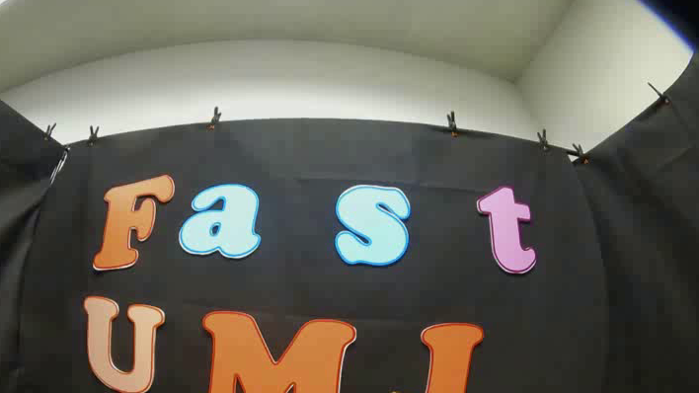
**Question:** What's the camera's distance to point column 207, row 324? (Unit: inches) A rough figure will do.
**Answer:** 29 inches

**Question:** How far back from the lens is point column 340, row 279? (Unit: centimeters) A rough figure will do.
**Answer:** 83 centimeters

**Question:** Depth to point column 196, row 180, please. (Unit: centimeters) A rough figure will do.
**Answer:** 103 centimeters

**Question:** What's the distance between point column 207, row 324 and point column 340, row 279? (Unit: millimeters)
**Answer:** 387 millimeters

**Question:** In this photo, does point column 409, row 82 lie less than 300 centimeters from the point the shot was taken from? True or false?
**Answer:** true

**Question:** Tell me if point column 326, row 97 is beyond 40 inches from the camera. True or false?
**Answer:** true

